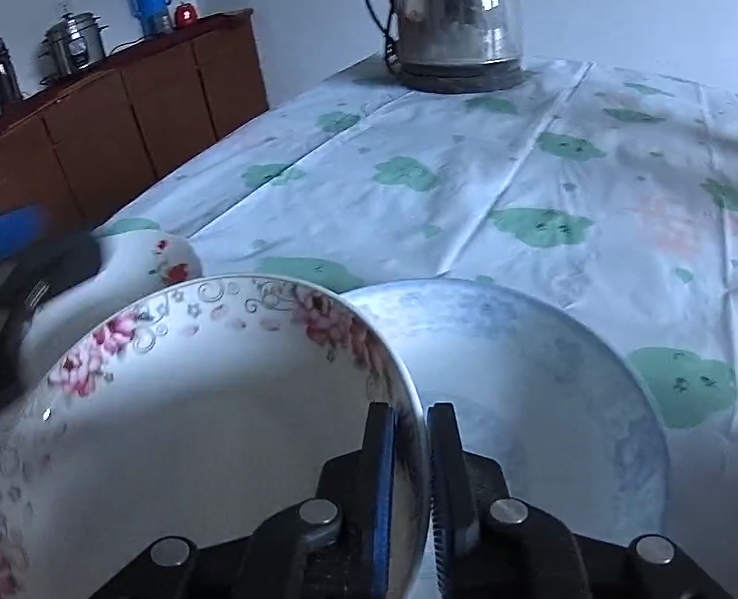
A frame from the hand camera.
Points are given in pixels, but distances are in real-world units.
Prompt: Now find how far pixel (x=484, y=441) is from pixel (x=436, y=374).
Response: approximately 3.9cm

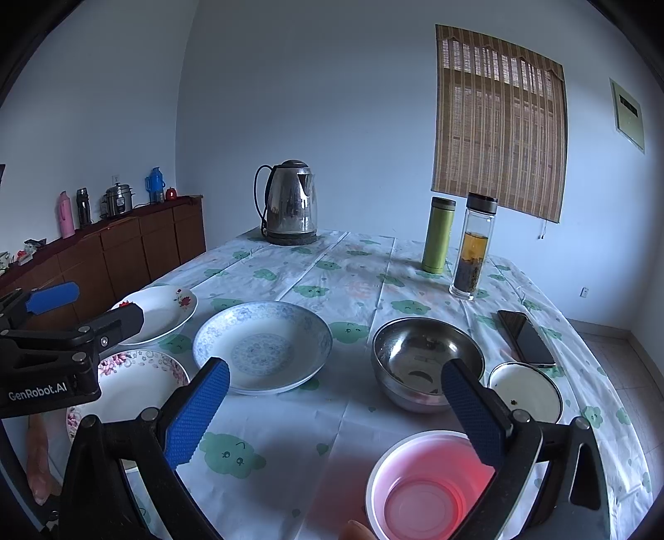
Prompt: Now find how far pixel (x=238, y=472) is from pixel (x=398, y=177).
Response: approximately 191.1cm

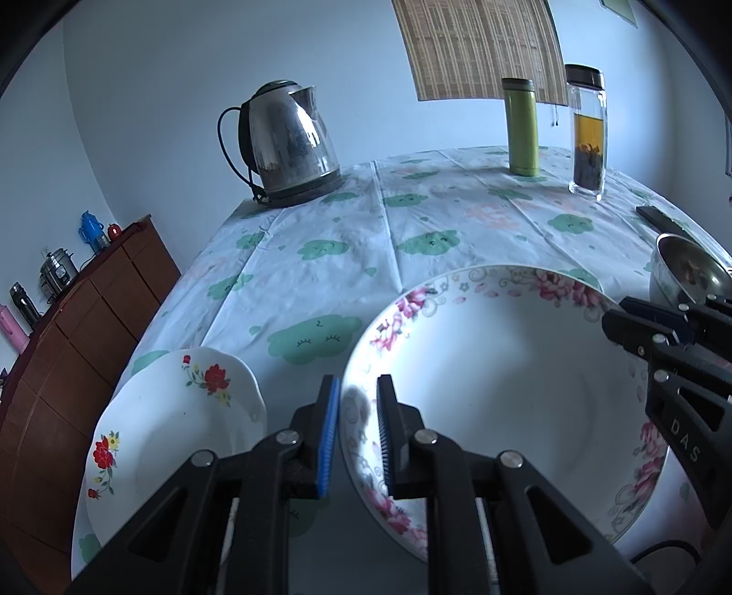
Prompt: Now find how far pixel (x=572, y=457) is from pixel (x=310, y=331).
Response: approximately 19.4cm

